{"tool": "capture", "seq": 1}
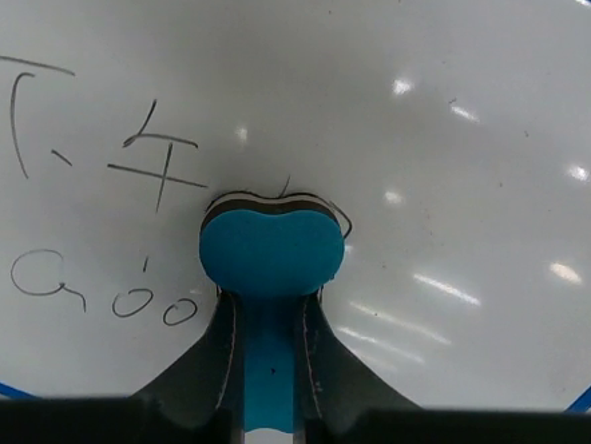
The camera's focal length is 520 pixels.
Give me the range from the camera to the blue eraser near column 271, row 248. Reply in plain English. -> Maybe 14.1 cm.
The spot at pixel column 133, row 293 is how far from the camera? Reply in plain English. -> About 19.3 cm.
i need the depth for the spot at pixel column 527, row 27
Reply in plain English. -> Somewhere near 14.0 cm.
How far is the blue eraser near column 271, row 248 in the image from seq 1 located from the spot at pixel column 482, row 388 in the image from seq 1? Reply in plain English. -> Roughly 11.0 cm in a straight line.
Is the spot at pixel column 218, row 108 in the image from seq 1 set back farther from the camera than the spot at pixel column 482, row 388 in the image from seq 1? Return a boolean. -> false
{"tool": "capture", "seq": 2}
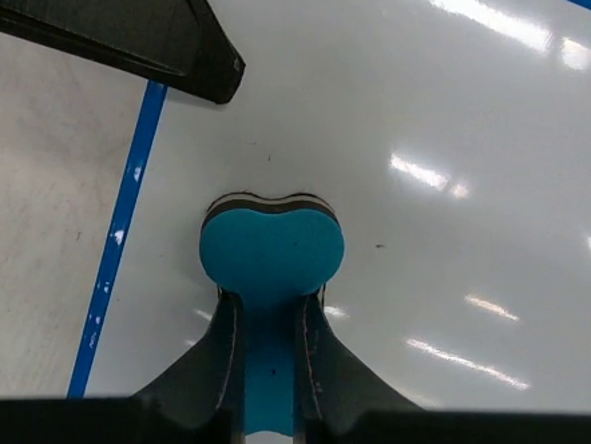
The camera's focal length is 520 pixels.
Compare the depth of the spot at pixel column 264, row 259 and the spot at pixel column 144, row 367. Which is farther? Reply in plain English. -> That's the spot at pixel column 144, row 367.
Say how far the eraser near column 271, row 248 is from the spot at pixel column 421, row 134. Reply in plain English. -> They're about 6.0 cm apart.
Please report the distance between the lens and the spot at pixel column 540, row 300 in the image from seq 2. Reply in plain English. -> The spot at pixel column 540, row 300 in the image from seq 2 sits about 17.5 cm away.
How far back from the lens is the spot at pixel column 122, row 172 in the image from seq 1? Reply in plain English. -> Close to 17.1 cm.
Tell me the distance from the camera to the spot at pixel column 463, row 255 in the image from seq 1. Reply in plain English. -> About 17.3 cm.
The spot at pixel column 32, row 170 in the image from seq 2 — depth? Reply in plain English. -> Looks like 25.3 cm.
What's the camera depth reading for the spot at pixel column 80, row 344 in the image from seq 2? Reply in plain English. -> About 23.3 cm.
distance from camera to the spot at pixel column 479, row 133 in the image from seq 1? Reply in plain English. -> Its depth is about 15.4 cm.
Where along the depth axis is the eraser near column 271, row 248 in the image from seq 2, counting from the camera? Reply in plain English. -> Close to 14.4 cm.
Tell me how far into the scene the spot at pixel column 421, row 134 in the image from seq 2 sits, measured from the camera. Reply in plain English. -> Approximately 16.4 cm.
